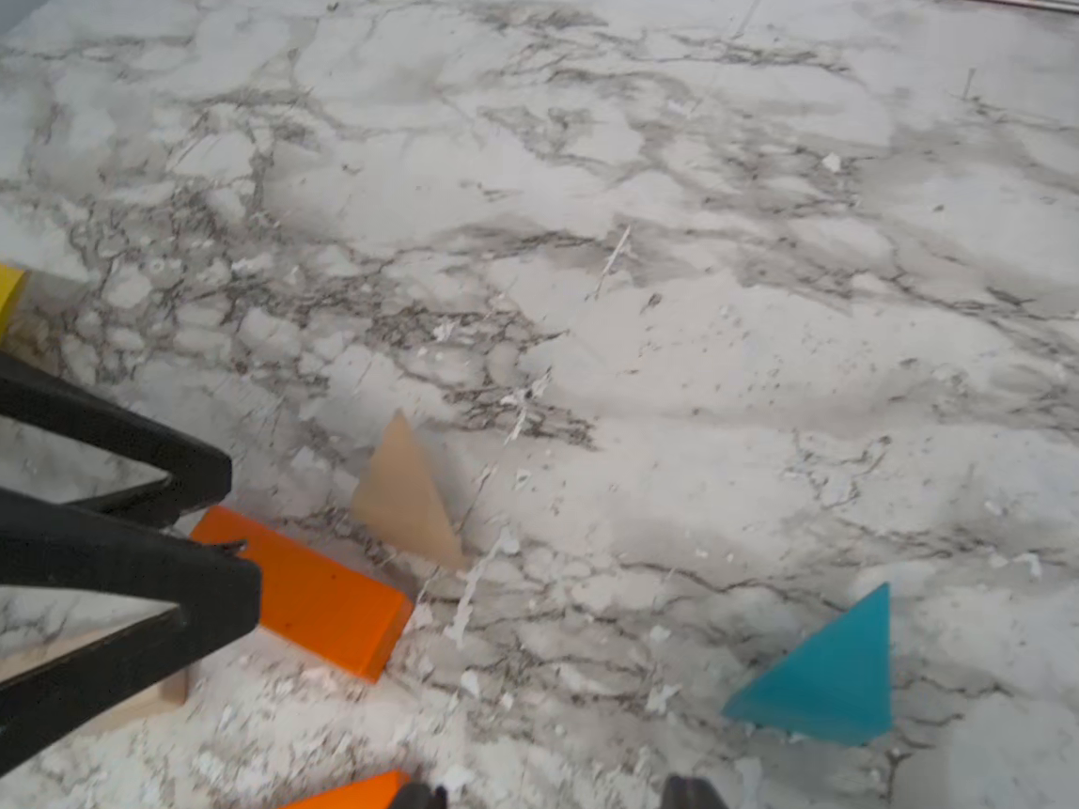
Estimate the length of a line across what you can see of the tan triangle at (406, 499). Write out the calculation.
True span ≈ 2.9 cm
Edges: (358, 519), (436, 487)
Span in pixels = √((436 - 358)² + (519 - 487)²) = 84 px
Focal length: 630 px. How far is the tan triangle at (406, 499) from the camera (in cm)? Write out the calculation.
Depth = focal length · true span / span in pixels = 630 · 2.9 / 84 = 21.8 cm
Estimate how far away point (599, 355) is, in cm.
26.6
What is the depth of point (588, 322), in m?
0.275
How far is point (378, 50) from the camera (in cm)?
39.6
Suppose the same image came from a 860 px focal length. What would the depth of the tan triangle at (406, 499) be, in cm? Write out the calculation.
Depth = focal length · true span / span in pixels = 860 · 2.9 / 84 = 29.7 cm
